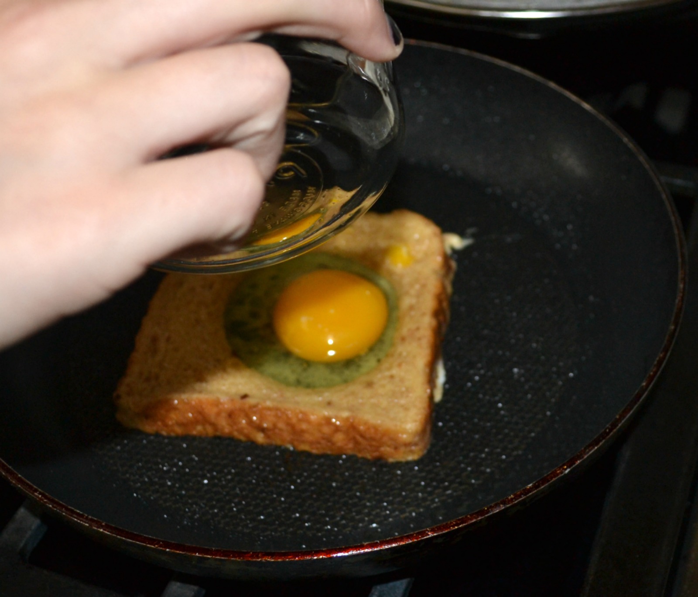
Question: The slice of toast, length end to end? Report lengths in cm. No need to be exact.
Answer: The estimate for the length of the slice of toast is 11 cm.

Question: I'm wondering whether the raw egg seen at [284, 315] is less wide than 10 cm. Answer yes or no.
Answer: yes

Question: 8 cm of clearance, enough for the egg yolk seen at [330, 315]? Answer yes or no.
Answer: yes

